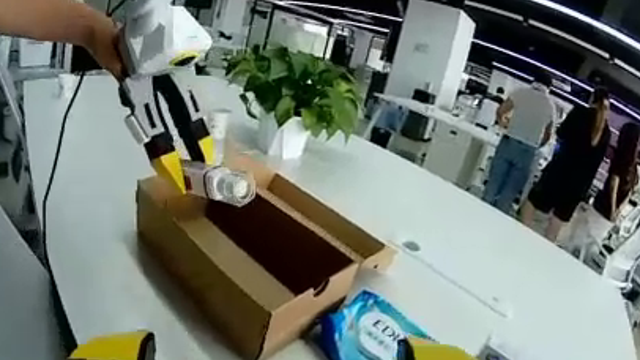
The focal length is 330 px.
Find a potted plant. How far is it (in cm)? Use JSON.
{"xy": [300, 95], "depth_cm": 81.3}
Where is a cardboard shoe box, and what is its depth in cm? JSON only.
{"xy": [268, 264], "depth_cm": 48.7}
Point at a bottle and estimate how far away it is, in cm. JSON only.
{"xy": [216, 182], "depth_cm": 30.7}
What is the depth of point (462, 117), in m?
4.370
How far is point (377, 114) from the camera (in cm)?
411.9
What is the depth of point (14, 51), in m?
1.579
